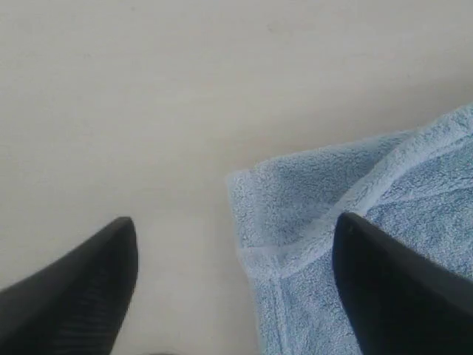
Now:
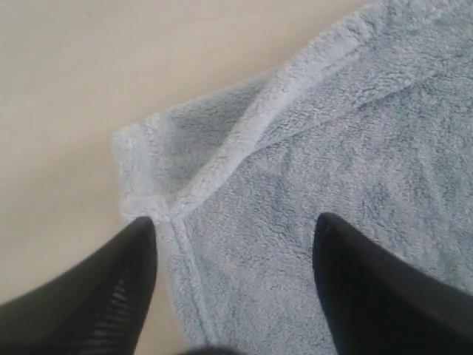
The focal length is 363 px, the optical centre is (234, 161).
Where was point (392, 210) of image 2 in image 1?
out of view
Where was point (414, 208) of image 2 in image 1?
out of view
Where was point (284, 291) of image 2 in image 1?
hidden
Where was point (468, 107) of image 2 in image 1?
out of view
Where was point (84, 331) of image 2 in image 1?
on the gripper
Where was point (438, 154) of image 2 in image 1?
out of view
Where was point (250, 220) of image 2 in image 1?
hidden
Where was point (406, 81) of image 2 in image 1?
out of view
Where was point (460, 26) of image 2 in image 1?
out of view
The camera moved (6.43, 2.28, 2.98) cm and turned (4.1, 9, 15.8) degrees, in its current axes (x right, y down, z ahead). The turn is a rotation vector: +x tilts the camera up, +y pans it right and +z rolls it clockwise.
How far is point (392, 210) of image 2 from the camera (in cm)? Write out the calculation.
In image 1: out of view, so can't triangulate
Depth by eye ≈ 21.0 cm
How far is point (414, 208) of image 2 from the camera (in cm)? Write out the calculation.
In image 1: out of view, so can't triangulate
Depth by eye ≈ 20.8 cm
